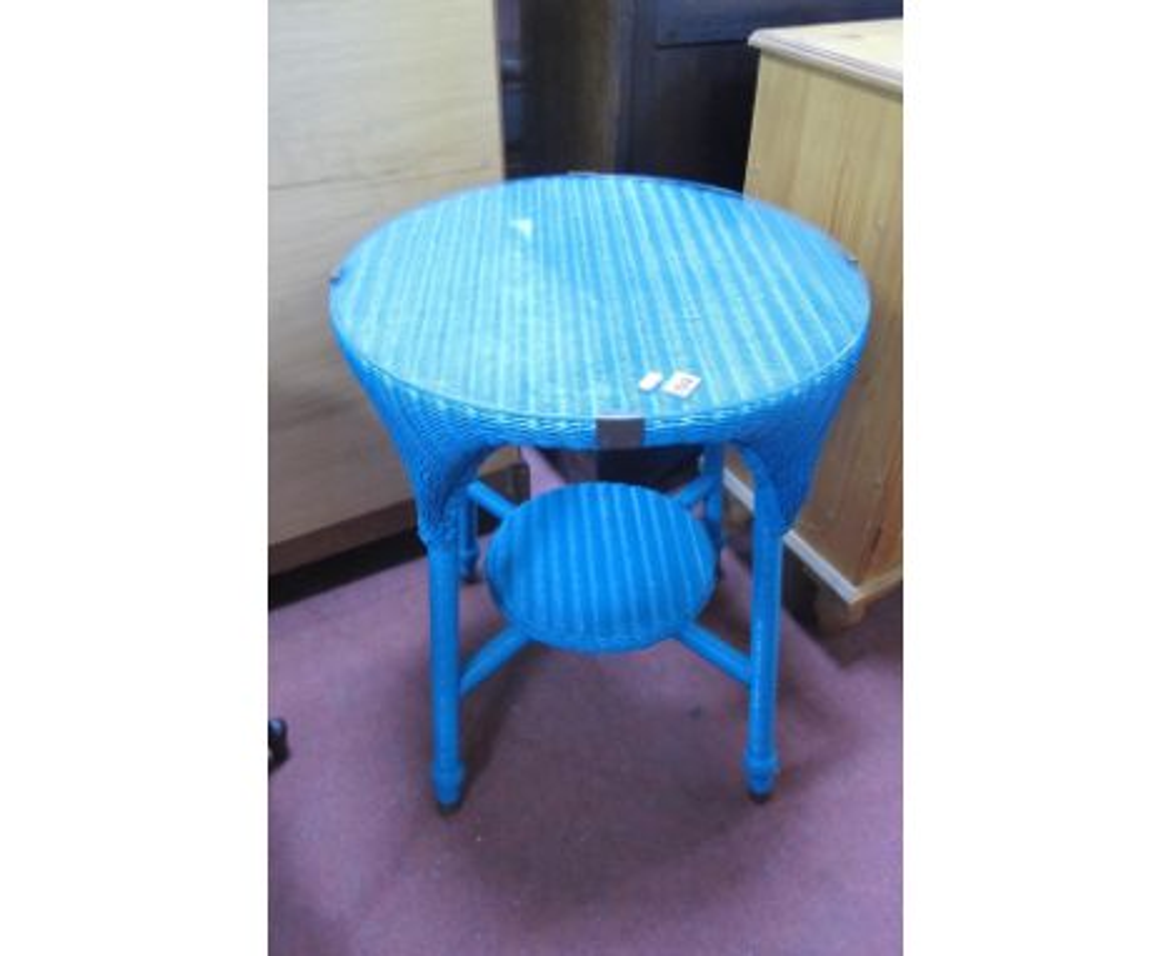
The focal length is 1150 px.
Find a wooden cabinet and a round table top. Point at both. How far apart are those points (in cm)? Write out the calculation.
Wooden cabinet: at (856, 206), depth ≈ 148.9 cm
Round table top: at (601, 301), depth ≈ 126.8 cm
Difference in the image plane ≈ 37.0 cm
Depth difference = 148.9 - 126.8 = 22.1 cm
Total distance = √(difference in the image plane² + depth difference²) = √(37.0² + 22.1²) = 43.1 cm
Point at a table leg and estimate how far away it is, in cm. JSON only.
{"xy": [764, 664], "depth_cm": 144.7}
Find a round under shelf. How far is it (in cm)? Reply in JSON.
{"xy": [601, 566], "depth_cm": 156.0}
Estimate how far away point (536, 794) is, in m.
1.557
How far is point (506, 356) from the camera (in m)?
1.178
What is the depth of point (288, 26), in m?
1.398
